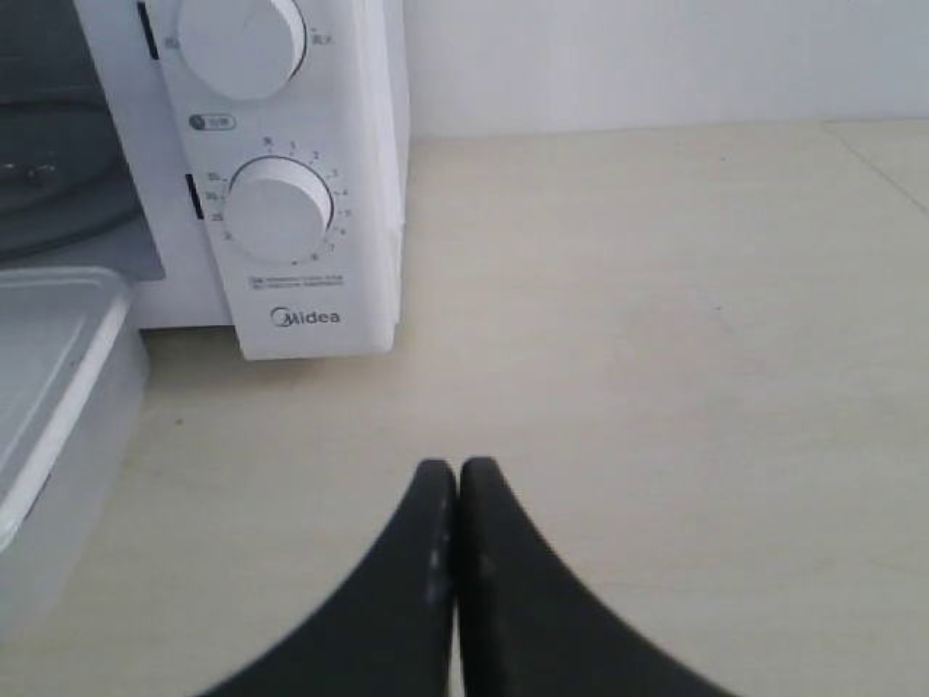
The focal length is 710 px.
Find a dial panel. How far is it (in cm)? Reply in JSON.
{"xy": [283, 204], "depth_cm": 31.4}
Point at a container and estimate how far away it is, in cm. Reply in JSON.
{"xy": [51, 407], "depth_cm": 29.4}
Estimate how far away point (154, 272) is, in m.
0.394
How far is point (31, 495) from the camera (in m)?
0.262
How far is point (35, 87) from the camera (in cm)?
45.6
